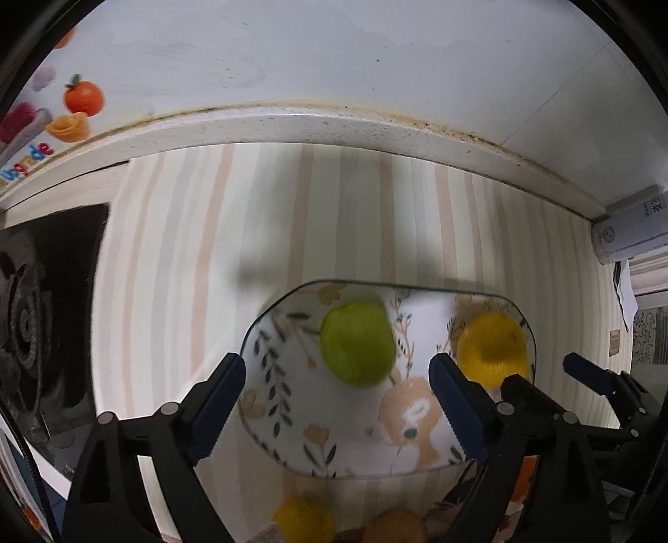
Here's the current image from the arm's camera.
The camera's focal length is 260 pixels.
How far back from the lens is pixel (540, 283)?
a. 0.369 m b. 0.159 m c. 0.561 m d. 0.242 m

d. 0.242 m

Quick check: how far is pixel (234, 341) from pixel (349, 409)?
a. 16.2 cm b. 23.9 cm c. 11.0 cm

c. 11.0 cm

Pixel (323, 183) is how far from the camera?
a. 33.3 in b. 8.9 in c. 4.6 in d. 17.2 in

b. 8.9 in

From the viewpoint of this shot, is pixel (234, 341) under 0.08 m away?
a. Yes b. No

b. No

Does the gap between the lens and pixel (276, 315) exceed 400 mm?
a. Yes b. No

b. No

